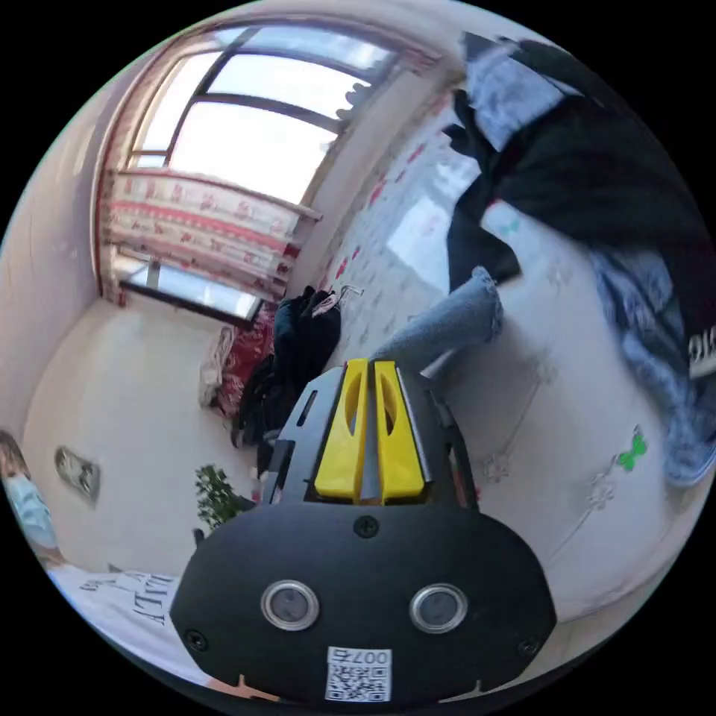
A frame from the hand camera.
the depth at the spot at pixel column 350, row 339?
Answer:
78 cm.
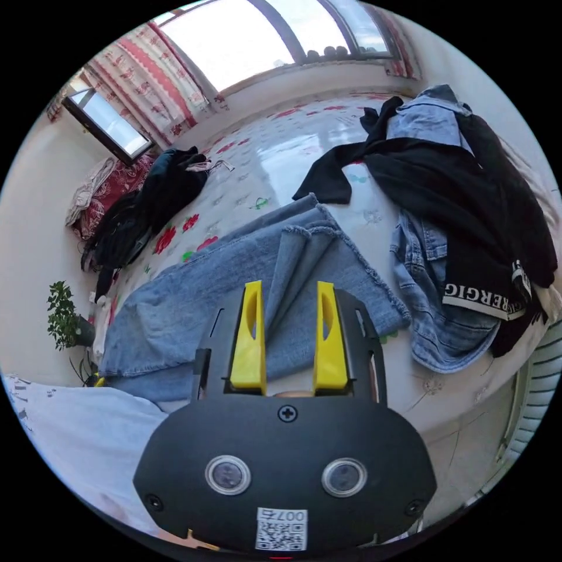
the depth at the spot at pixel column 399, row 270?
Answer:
23 cm.
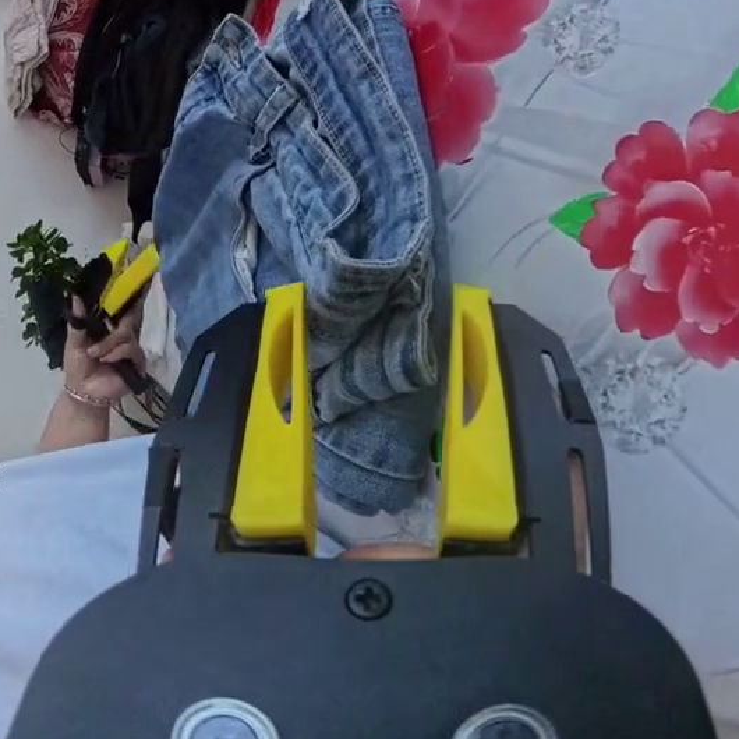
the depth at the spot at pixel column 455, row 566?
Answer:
5 cm.
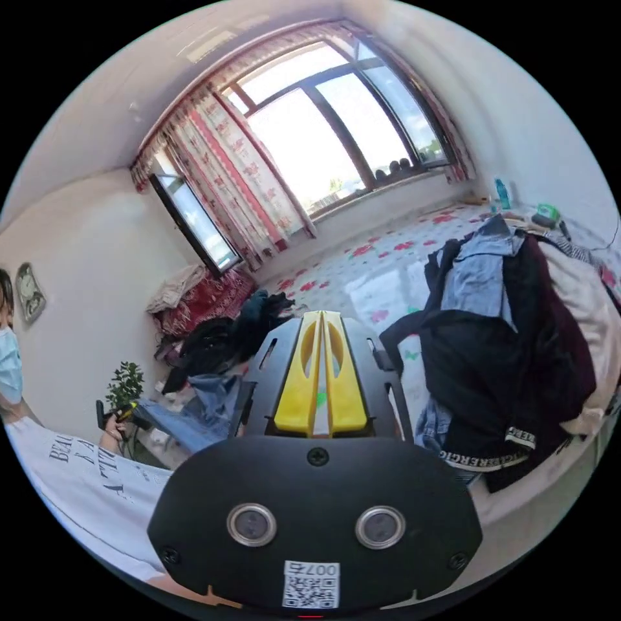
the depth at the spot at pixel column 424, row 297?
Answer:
79 cm.
